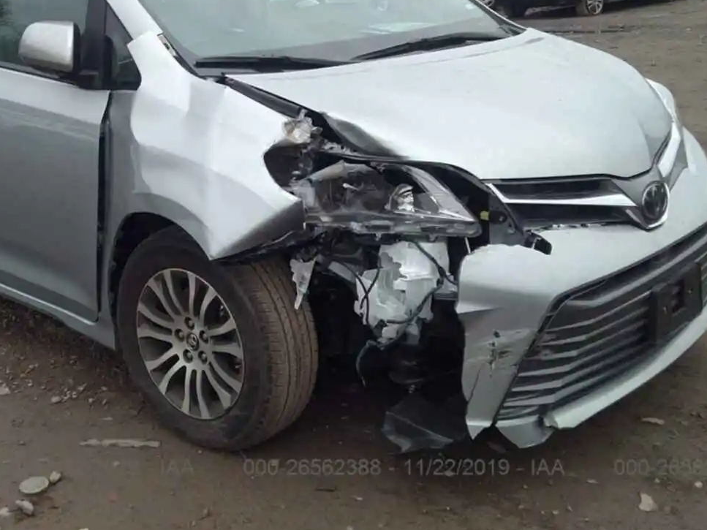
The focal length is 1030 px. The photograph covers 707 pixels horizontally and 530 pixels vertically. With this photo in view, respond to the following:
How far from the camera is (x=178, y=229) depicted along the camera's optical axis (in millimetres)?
3399

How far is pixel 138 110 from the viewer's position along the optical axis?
11.3ft

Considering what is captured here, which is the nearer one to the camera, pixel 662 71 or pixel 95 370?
pixel 95 370

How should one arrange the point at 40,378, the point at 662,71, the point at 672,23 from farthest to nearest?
the point at 672,23
the point at 662,71
the point at 40,378

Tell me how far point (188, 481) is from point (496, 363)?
3.67 ft

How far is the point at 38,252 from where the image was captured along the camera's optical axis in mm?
3928

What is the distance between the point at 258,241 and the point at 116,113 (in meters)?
0.81

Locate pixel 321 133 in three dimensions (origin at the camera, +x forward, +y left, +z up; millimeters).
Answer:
(3228, 103, 414)

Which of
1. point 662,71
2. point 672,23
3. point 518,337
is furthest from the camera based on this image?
point 672,23

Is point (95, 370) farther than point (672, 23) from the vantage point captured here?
No

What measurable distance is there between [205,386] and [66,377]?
0.94 meters

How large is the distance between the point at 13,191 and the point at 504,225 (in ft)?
6.44

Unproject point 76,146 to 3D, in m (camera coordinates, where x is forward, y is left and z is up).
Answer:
(3.62, 1.00, 0.43)

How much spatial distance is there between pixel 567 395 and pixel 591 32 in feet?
46.1

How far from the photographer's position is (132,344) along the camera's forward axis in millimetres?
3667

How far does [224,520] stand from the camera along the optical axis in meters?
3.25

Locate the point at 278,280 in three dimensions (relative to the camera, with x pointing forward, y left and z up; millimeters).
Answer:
(3272, 239, -48)

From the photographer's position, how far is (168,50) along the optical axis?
346 cm

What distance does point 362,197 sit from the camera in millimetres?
3197

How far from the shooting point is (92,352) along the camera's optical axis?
4420mm

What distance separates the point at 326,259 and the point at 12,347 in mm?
1929

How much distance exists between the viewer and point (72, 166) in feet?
12.0

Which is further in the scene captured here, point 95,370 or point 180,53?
point 95,370
